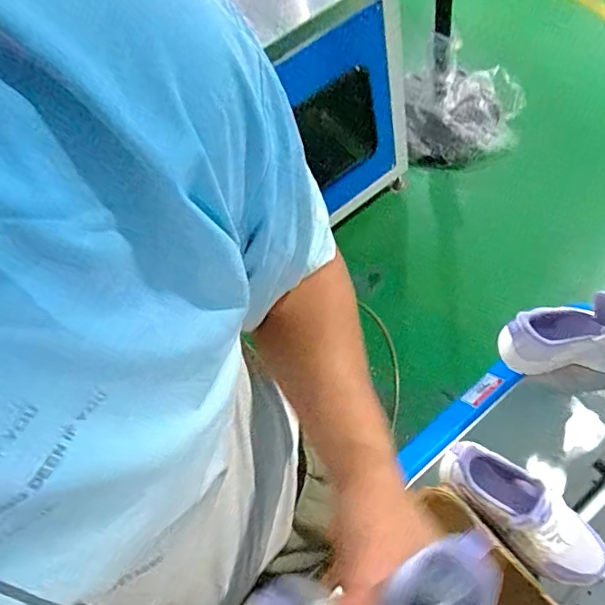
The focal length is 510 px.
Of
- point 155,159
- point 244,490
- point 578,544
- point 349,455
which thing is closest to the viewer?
point 155,159

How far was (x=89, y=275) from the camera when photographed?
20.1 cm

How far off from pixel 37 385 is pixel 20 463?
3.0 centimetres

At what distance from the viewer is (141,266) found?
0.213 metres

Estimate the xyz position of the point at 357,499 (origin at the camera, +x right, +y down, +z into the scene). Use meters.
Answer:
(0.038, 0.131, 0.322)

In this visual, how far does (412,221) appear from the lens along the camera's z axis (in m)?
2.040

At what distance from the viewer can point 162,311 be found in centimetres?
23.1

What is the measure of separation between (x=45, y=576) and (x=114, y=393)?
0.099 m

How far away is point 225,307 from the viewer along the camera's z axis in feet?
0.842

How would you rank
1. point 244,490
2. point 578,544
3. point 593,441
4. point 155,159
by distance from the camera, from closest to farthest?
point 155,159
point 244,490
point 578,544
point 593,441

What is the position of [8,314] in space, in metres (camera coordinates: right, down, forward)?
(-0.091, 0.006, 0.187)

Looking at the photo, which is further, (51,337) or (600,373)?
(600,373)

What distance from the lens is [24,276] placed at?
0.185 meters

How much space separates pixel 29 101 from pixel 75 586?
0.221m

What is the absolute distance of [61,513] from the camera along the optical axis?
0.759 feet

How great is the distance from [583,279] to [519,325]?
145.0cm

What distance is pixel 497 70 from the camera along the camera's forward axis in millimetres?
1773

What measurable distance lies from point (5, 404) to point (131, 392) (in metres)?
0.051

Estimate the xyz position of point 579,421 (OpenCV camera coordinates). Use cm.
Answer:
(42.4, 18.4, 68.9)

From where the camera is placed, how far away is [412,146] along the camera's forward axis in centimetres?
188.4

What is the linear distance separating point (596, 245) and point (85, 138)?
84.17 inches

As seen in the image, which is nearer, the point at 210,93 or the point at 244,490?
the point at 210,93

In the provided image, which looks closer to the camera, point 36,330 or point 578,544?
point 36,330
